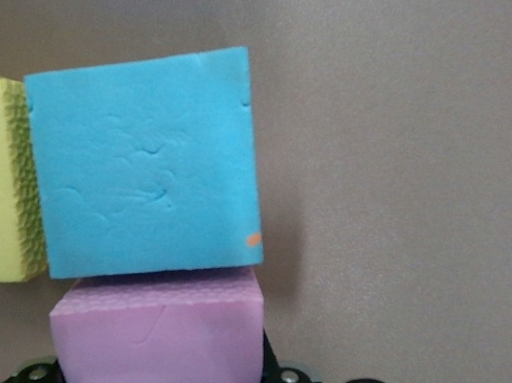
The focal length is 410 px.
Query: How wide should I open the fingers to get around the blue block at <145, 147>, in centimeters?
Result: That'd be about 5.9 cm.
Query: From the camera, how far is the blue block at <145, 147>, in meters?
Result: Estimated at 0.107 m.
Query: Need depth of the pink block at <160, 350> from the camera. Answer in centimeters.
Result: I'd say 11.2 cm.
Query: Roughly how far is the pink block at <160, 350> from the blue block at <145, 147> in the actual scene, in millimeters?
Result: Best guess: 56 mm.
